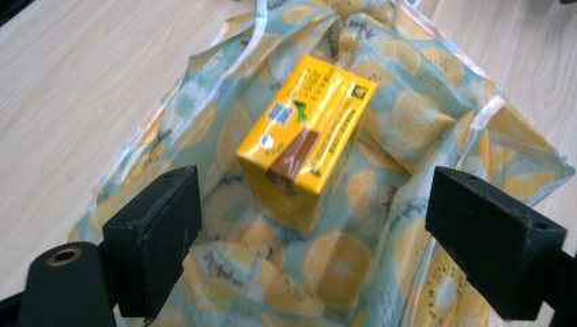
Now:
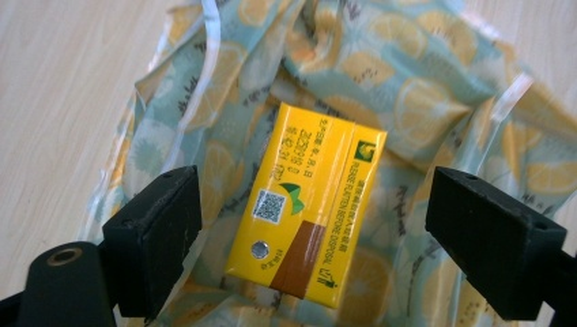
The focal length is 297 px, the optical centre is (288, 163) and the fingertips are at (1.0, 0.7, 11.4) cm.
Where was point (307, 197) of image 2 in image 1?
[310, 112]
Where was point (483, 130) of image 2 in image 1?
[464, 134]
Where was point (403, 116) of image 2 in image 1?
[398, 116]
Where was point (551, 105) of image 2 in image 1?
[522, 122]
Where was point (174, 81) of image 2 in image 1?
[220, 61]
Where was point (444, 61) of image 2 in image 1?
[436, 79]
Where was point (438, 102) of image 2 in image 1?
[429, 109]
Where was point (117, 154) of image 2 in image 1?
[155, 118]
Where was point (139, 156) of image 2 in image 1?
[179, 105]
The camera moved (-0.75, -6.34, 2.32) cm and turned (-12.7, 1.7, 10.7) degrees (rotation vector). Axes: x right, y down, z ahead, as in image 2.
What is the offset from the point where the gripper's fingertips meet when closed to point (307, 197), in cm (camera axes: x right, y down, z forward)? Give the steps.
Same point in image 1: (310, 112)
Lens distortion: small
Corrected for the turn = (310, 112) rotated by (12.7, -1.7, -10.7) degrees = (285, 38)
Parallax in y = 38 − 197 = -159 px
Pixels from centre = 38 − 163 = -125 px
Depth = (focal length × move down − pixels from centre × move ahead) / parallax = (297 × (-6.34) − (-125) × 2.32) / (-159) = (-1882.98 − (-290)) / (-159) = -1592.98 / (-159) = 10.0 cm
Right of the camera = (x − centre x) × depth / focal length = (307 − 288) × 10.0 / 297 = 0.6 cm
Down from the camera = (y − centre y) × depth / focal length = (197 − 163) × 10.0 / 297 = 1.1 cm
From the fingertips = (right, down, depth) − fingertips = (0.6, 1.1, 10.0) − (1.0, 0.7, 11.4) = (-0.4, 0.4, -1.4) cm
Would the fingertips close on that exact spot? yes
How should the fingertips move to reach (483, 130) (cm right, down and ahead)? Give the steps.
Same point in image 1: (464, 134)
Lens distortion: small
Corrected for the turn = (464, 134) rotated by (12.7, -1.7, -10.7) degrees = (447, 33)
Parallax in y = 33 − 130 = -97 px
Pixels from centre = 33 − 163 = -130 px
Depth = (focal length × move down − pixels from centre × move ahead) / parallax = (297 × (-6.34) − (-130) × 2.32) / (-97) = (-1882.98 − (-301.6)) / (-97) = -1581.38 / (-97) = 16.3 cm
Right of the camera = (x − centre x) × depth / focal length = (483 − 288) × 16.3 / 297 = 10.7 cm
Down from the camera = (y − centre y) × depth / focal length = (130 − 163) × 16.3 / 297 = -1.8 cm
From the fingertips = (right, down, depth) − fingertips = (10.7, -1.8, 16.3) − (1.0, 0.7, 11.4) = (9.7, -2.5, 4.9) cm
Would the fingertips close on that exact spot? no
